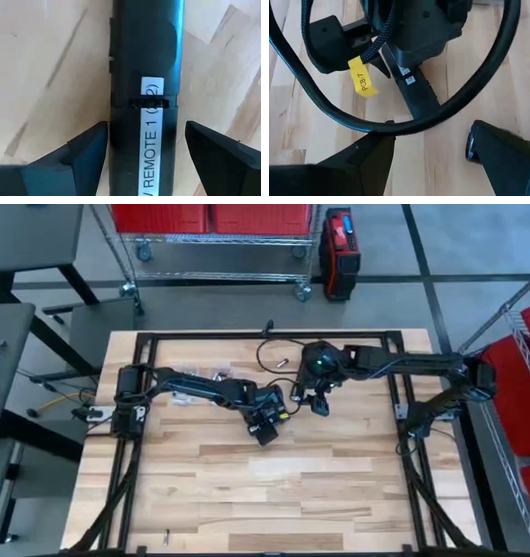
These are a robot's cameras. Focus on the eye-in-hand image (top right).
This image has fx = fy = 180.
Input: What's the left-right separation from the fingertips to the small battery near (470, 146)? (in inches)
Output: right 2.0in
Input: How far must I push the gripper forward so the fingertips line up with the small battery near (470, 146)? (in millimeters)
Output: 86mm
